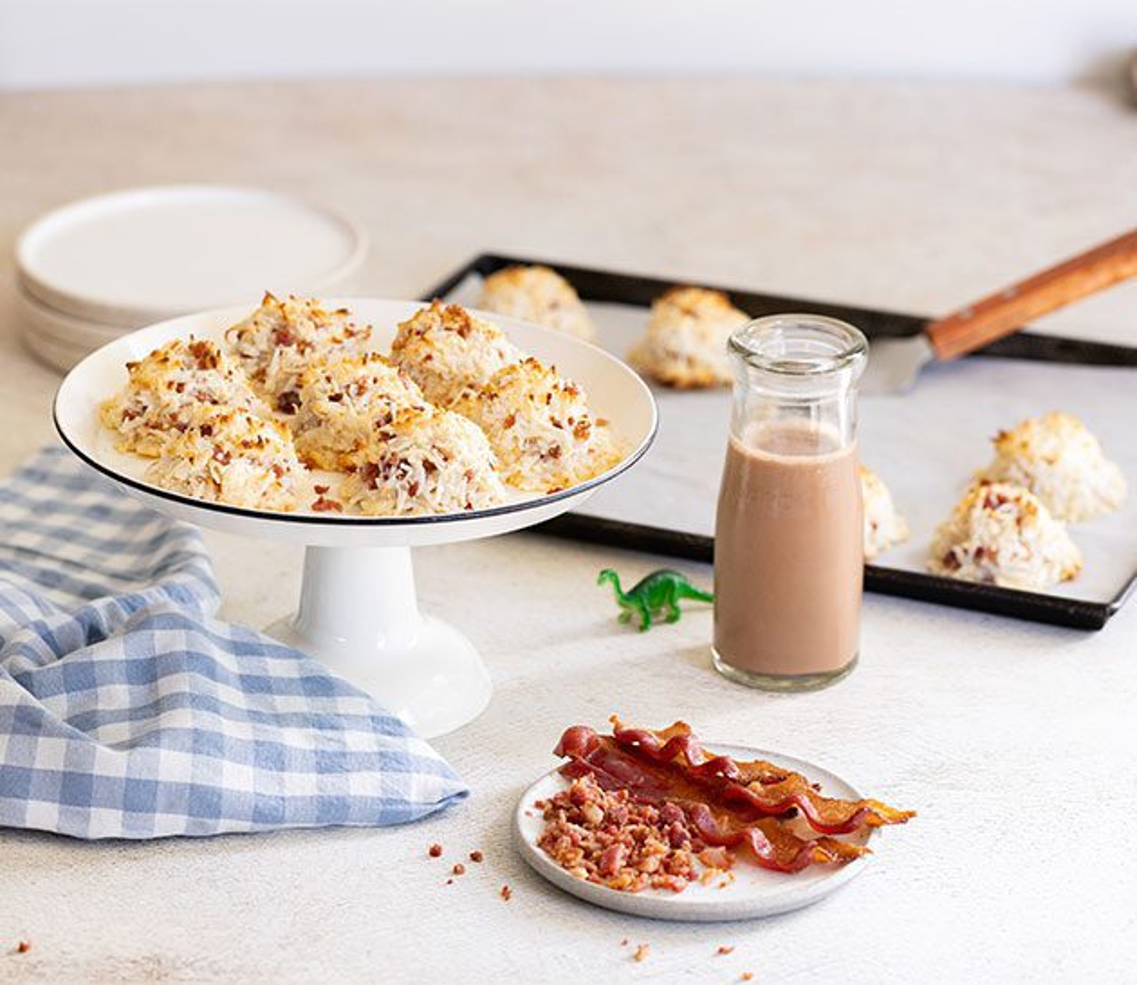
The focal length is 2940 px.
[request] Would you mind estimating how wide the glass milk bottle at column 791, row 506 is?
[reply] 5.5 centimetres
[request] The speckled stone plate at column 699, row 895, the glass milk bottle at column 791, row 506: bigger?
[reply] the glass milk bottle
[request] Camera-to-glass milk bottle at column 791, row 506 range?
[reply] 114.6 centimetres
